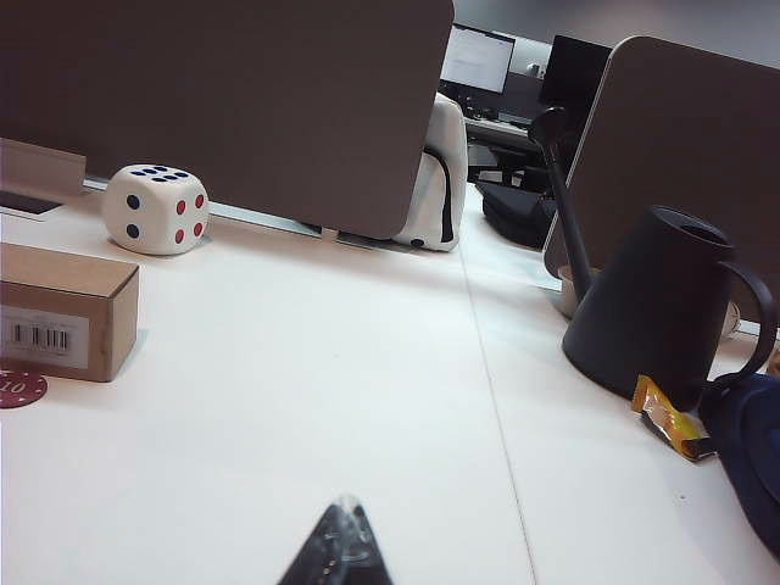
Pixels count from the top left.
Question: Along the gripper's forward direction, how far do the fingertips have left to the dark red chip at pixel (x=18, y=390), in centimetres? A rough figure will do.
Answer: About 21 centimetres

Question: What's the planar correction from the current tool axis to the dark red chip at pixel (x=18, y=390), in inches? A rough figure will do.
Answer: Left: 10 inches; down: 6 inches

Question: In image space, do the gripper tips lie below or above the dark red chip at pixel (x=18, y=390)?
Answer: Below

